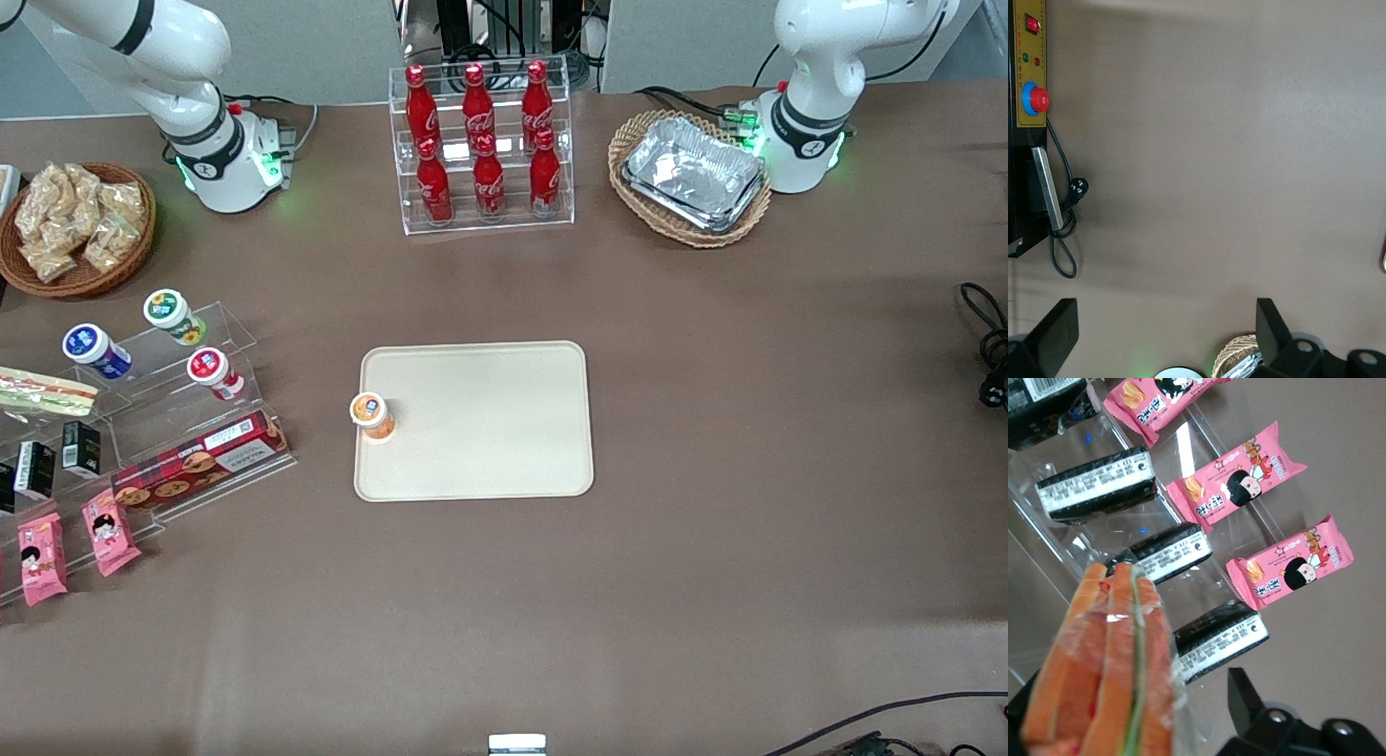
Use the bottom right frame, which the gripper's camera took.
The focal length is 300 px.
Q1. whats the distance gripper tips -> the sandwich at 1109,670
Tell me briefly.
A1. The sandwich at 1109,670 lies roughly 1.9 in from the fingertips.

